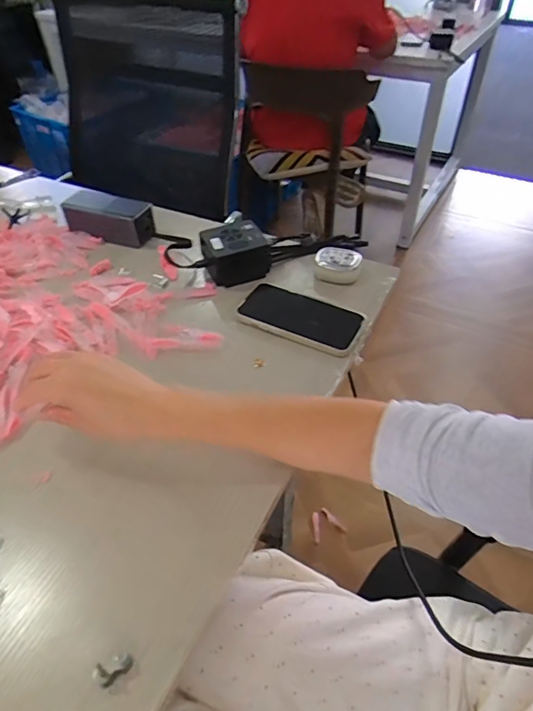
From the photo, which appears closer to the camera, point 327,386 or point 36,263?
point 327,386

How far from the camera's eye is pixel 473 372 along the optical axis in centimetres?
163.5

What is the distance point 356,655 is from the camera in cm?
39.5

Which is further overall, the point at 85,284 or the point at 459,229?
the point at 459,229

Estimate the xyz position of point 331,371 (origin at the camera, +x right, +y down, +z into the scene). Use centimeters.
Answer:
(7.0, 1.7, 50.4)

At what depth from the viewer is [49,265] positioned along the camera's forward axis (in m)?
0.633

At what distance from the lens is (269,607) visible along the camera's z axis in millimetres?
396

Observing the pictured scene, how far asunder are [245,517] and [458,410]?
20.1 cm

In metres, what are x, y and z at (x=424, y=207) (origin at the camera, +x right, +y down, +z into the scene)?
(0.839, -0.785, 2.485)

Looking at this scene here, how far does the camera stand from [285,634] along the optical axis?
0.383m

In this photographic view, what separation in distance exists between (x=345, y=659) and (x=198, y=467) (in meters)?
0.201

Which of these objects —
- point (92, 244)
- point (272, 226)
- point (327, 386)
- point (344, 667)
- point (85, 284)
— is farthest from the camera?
point (272, 226)

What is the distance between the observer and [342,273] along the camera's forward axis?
600 millimetres

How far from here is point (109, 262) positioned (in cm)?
62.5

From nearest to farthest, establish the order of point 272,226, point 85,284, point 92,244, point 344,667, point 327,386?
point 344,667
point 327,386
point 85,284
point 92,244
point 272,226

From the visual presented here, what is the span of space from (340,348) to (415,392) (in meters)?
1.163

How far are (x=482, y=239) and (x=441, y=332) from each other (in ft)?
2.746

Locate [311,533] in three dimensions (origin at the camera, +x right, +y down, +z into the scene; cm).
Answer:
(10.7, 42.9, 112.7)

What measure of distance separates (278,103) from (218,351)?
119.6 centimetres

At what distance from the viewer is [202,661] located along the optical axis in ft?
1.185

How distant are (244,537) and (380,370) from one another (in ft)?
4.078

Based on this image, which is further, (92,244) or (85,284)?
(92,244)

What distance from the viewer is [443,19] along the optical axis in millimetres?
1992
